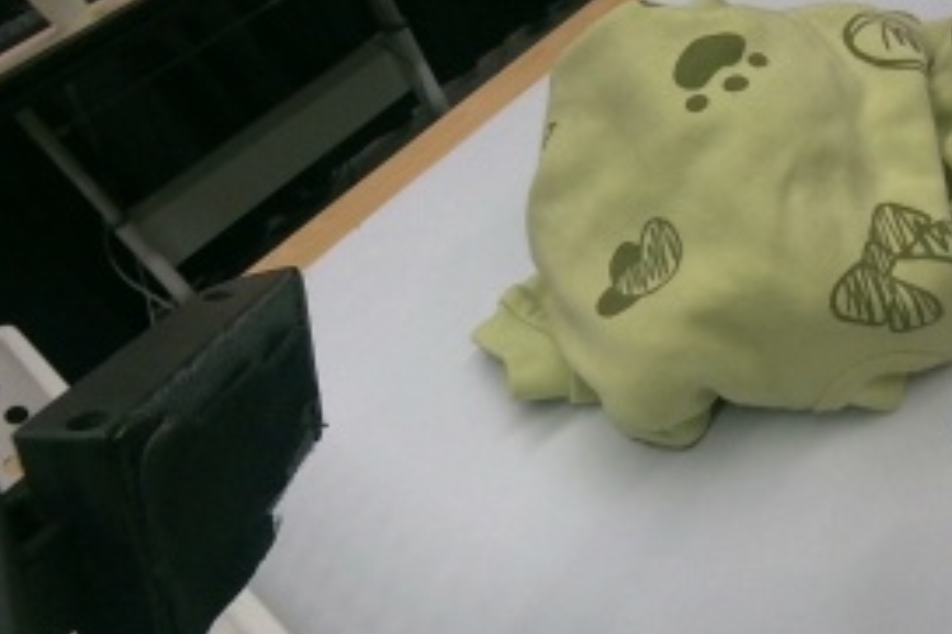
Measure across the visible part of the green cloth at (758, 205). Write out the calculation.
Real size ~ 12.1 cm
Edge pixels: (754, 402), (763, 10)
Size in pixels = sqrt((763 - 754)**2 + (402 - 10)**2) = 392 px
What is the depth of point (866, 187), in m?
0.217
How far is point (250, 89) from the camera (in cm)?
177.6
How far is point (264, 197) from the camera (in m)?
1.763
